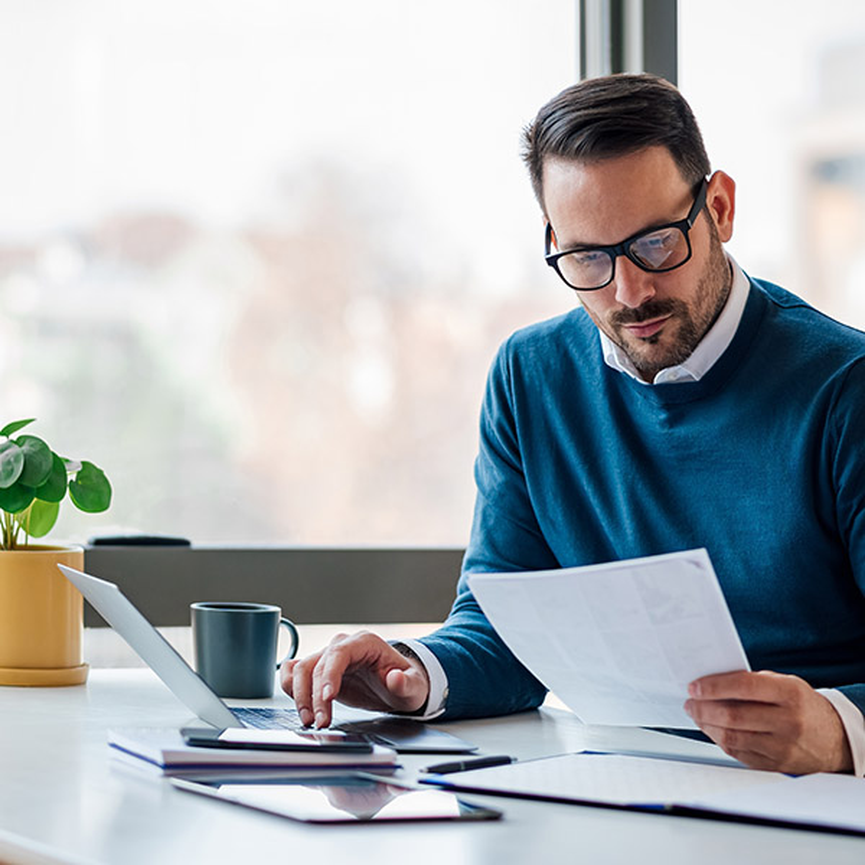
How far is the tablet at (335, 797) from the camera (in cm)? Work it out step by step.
Edges: (172, 778), (500, 818)
True size across the line of sight ≈ 22.1 cm
Apparent size = sqrt((500 - 172)^2 + (818 - 778)^2) = 330 px
Focal length ≈ 2120 px
Depth = focal length * true size / apparent size = 2120 * 22.1 / 330 = 142.0 cm
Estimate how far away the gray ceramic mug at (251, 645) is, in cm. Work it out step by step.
Edges: (193, 648), (299, 648)
True size across the line of sight ≈ 9.1 cm
Apparent size = 299 - 193 = 106 px
Depth = focal length * true size / apparent size = 2120 * 9.1 / 106 = 182.0 cm
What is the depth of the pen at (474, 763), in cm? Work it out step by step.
Edges: (420, 772), (511, 757)
True size across the line of sight ≈ 6.6 cm
Apparent size = sqrt((511 - 420)^2 + (772 - 757)^2) = 92 px
Depth = focal length * true size / apparent size = 2120 * 6.6 / 92 = 152.1 cm
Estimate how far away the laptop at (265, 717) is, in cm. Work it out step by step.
Edges: (59, 565), (473, 752)
True size across the line of sight ≈ 34.8 cm
Apparent size = sqrt((473 - 59)^2 + (752 - 565)^2) = 454 px
Depth = focal length * true size / apparent size = 2120 * 34.8 / 454 = 162.5 cm
